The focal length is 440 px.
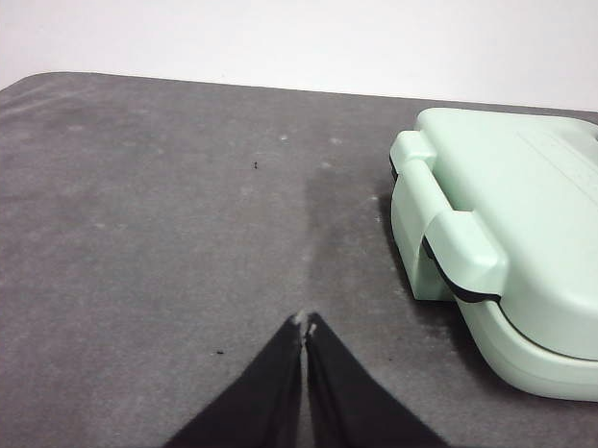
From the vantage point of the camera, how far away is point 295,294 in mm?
303

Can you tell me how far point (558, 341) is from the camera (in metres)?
0.199

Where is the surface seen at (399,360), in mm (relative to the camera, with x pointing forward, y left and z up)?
(262, -60, -82)

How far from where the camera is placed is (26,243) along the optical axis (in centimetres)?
32.8

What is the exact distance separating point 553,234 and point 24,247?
0.346 metres

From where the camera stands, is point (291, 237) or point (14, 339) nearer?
point (14, 339)

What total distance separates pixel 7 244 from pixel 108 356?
143 mm

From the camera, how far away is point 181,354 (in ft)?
0.836

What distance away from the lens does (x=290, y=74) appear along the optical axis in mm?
680

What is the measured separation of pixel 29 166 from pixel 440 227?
38.5 cm

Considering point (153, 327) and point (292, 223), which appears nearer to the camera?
point (153, 327)

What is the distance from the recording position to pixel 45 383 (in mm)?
233

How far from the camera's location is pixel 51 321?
0.268 m

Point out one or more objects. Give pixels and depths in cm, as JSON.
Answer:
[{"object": "griddle cover", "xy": [514, 237], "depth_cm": 22.4}]

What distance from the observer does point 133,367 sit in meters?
0.245

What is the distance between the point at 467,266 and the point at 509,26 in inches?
22.43

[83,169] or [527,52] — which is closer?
[83,169]

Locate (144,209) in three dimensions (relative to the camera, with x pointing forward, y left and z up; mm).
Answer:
(376, 132, 13)
